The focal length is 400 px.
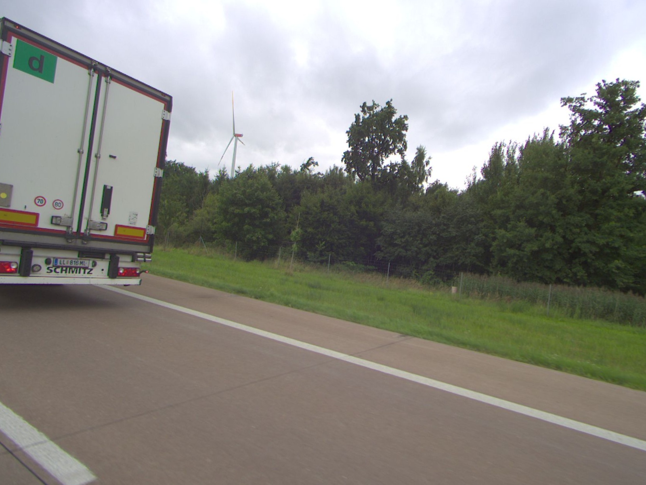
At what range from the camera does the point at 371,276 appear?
1416 inches

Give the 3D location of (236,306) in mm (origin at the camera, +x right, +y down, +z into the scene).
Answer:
(-1999, 1420, 9382)

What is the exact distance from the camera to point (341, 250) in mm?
38763

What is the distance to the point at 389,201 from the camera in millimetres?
45211

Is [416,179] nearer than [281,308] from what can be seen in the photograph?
No

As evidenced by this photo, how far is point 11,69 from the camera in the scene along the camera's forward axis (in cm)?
522

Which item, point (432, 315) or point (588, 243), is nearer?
point (432, 315)

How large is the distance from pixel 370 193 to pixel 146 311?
3627cm

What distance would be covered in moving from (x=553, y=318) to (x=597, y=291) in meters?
4.94

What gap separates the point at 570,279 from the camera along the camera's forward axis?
28.7 meters

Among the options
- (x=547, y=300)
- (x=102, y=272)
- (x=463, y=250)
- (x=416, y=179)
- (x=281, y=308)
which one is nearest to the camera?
(x=102, y=272)

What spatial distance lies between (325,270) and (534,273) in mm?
16607

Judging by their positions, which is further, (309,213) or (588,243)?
(309,213)

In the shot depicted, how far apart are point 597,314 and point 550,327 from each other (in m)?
9.42

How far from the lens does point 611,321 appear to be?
72.4ft

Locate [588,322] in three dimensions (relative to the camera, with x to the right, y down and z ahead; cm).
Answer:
(1387, 403, 1988)

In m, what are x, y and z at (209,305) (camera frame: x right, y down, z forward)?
(-2.49, 1.33, 8.93)

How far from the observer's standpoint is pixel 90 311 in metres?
6.84

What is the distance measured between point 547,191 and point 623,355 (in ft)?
69.9

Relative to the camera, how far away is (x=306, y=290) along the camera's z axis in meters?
19.5

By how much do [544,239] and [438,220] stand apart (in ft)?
31.8

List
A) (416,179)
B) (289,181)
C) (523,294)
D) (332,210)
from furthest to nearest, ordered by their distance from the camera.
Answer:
(289,181)
(416,179)
(332,210)
(523,294)

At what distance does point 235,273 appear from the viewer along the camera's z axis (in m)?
23.3
